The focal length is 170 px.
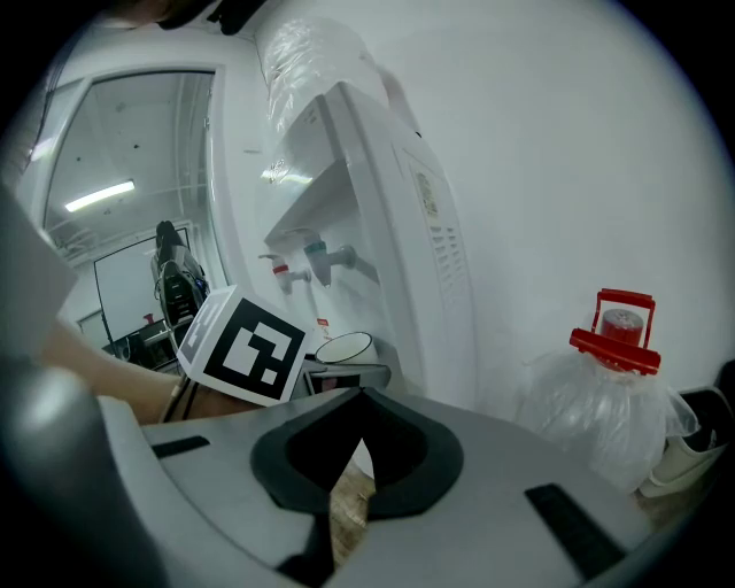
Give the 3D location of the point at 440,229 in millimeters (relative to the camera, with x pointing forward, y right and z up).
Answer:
(234, 107, 98)

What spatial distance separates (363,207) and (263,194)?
0.688 feet

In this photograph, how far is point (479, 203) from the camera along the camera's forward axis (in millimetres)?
284

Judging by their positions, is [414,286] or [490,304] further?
[490,304]

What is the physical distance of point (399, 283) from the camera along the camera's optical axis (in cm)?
16.1

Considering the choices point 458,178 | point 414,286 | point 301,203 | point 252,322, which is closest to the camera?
point 252,322

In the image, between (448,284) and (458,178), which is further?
(458,178)

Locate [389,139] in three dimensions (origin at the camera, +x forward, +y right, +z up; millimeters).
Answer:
(152, 25, 173)

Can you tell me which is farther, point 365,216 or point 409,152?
point 409,152

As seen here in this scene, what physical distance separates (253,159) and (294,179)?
0.870 metres

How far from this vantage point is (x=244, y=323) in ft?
0.316

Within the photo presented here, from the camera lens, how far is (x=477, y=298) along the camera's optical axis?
0.344 meters

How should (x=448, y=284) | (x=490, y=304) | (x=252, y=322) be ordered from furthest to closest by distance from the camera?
(x=490, y=304)
(x=448, y=284)
(x=252, y=322)

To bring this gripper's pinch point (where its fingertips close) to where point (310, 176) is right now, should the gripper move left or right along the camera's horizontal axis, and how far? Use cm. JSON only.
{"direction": "left", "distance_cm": 5.4}

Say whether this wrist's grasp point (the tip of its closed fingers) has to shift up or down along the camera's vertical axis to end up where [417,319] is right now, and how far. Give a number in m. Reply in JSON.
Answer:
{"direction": "up", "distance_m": 0.029}

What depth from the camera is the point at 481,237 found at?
0.303 metres

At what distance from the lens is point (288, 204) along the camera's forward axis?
7.86 inches

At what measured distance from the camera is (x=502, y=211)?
0.263 metres

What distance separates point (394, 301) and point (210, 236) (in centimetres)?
89.1

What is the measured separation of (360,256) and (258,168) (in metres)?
0.934

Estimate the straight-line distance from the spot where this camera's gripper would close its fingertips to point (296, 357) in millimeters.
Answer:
45

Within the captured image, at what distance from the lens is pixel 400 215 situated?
0.509 ft

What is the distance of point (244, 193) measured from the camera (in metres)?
0.633

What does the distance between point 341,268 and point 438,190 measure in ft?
0.676

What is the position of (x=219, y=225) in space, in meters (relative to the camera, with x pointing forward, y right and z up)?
(0.578, -0.628, 0.300)

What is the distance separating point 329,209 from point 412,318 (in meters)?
0.157

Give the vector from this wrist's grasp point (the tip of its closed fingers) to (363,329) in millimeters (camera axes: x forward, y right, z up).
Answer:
(131, 2, 7)
